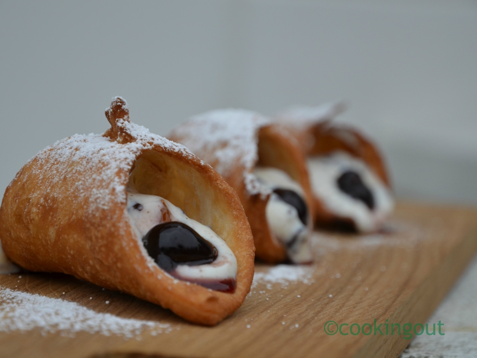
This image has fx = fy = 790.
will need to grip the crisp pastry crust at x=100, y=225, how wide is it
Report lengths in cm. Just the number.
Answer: 5.2
